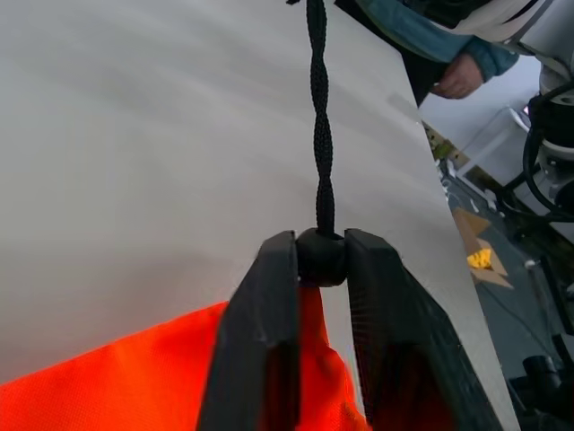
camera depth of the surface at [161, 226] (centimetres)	15.7
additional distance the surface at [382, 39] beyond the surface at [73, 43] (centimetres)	52.4
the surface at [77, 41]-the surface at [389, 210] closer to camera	surface at [77, 41]
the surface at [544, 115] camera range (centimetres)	27.4
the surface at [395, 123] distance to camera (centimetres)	41.1
